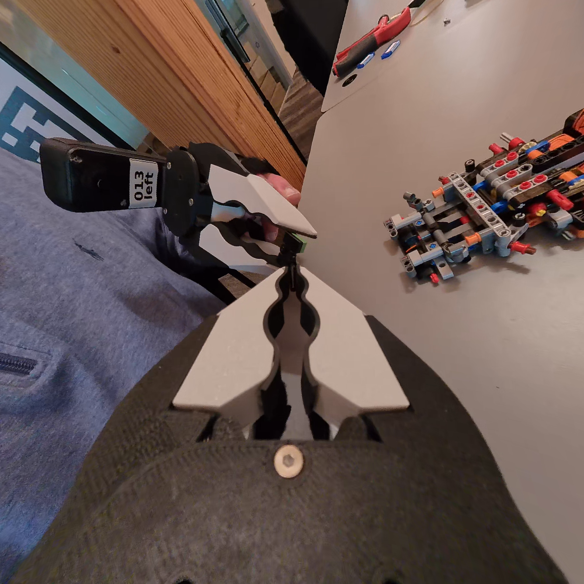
How far away from the viewer does the thin black stick near column 291, row 278 sit? No need to be exact. -> 133 mm
Let me know the depth of the grey table near column 442, row 363. No need to be exact. -> 181 mm
From where this photo was taken, how far away is the half-built lego model near column 493, row 215? No need to be exact. -> 182 mm
Please give distance of the point at column 538, row 397 from the thin black stick near column 291, row 278. No need to be exact. -> 161 mm
checking depth order, the point at column 234, row 14 or the point at column 503, row 21 nearer the camera? -> the point at column 503, row 21
Along the viewing direction, how far away is the point at column 381, row 217? No need to be exact. -> 284 mm
From where this photo was taken, how far away is the point at column 270, row 320? No need to be exact. -> 96 mm
